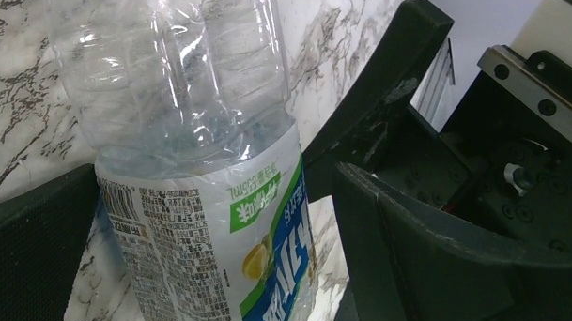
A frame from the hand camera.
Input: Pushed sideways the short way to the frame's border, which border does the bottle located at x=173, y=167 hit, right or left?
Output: Left.
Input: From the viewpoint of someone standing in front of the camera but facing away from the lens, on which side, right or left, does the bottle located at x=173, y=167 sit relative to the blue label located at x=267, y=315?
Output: Left.
